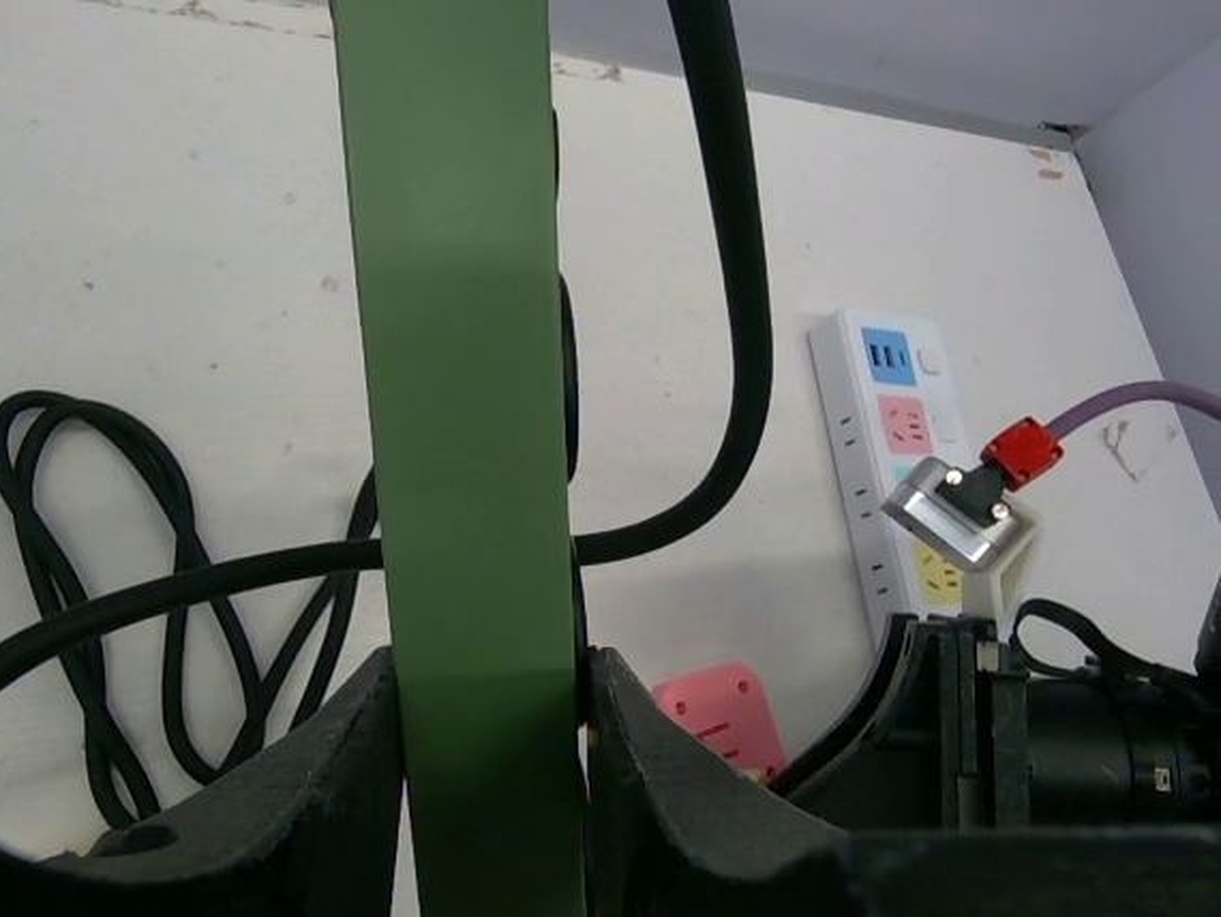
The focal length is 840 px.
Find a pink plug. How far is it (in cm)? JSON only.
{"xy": [718, 701], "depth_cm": 37.7}
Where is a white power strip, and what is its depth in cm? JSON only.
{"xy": [890, 397], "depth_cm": 46.3}
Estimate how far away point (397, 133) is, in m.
0.109
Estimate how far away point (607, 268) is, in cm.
44.8
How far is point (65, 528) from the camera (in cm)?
30.6
